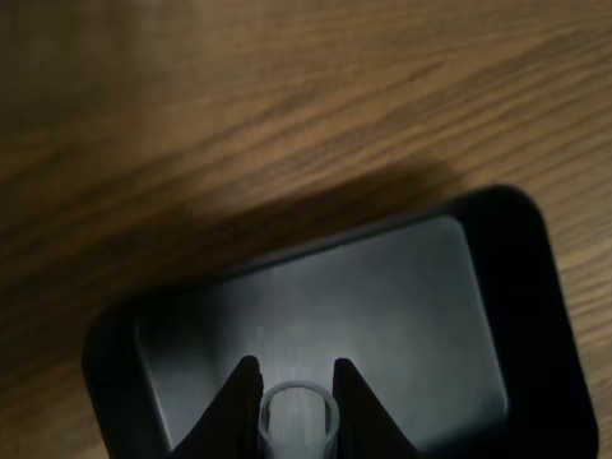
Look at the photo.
Distance of pixel column 596, row 42 from the lens? -> Around 254 millimetres.
Depth estimate for pixel column 379, row 343, please. -> 197 millimetres, roughly.
How much distance separates the camera from pixel column 242, row 191? -> That's 186 millimetres.
Which of pixel column 450, row 263 and pixel column 55, row 356 is the camera farther from? -> My answer is pixel column 450, row 263.
I need the actual distance from pixel column 242, row 191 to pixel column 450, row 263, not the on-screen one. -> Just about 109 millimetres.
